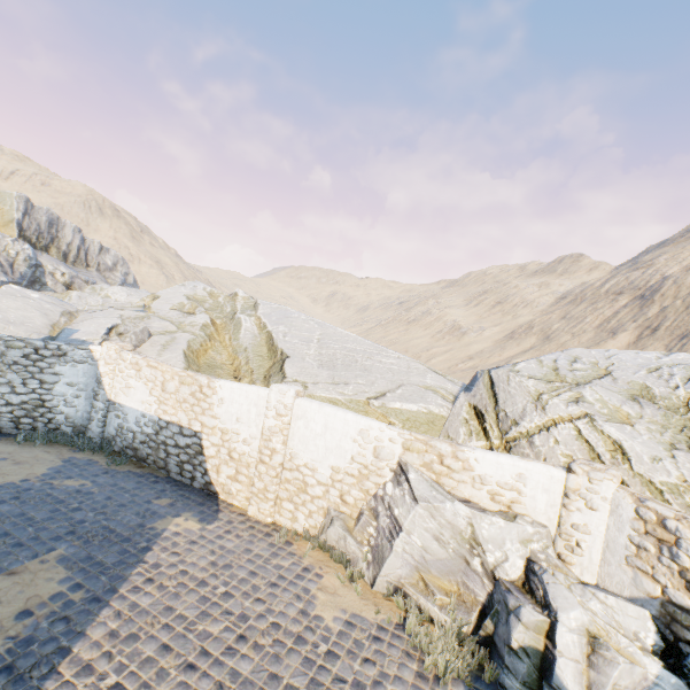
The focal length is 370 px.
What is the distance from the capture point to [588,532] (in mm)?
6326

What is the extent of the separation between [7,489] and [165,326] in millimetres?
9775

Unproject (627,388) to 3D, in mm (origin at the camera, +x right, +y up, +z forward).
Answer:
(7374, -1139, 9796)

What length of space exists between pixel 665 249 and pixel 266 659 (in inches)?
3233

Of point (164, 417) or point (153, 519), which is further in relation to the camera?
point (164, 417)

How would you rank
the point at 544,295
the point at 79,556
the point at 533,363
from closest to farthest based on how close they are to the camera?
the point at 79,556 → the point at 533,363 → the point at 544,295

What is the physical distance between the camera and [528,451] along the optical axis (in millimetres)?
8192

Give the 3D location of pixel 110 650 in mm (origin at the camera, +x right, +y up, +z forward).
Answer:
(-3169, -4123, 4979)

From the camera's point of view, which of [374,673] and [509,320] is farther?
[509,320]

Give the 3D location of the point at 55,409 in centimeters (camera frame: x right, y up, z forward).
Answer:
(-906, -201, 1134)

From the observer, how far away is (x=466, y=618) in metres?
6.48

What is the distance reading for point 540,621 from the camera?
5509 millimetres

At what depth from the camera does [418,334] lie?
73.9 metres

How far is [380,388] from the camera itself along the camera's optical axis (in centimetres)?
1192

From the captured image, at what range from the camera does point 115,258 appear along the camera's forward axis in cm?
3683

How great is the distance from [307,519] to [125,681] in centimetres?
437

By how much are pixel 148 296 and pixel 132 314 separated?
3.88m

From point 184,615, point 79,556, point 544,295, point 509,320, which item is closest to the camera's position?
point 184,615

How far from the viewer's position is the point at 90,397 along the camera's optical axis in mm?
11537

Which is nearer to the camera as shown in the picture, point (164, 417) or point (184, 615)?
point (184, 615)

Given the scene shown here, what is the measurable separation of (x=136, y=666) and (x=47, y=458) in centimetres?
751

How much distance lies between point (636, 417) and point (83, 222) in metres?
83.0

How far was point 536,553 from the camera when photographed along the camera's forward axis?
21.2ft
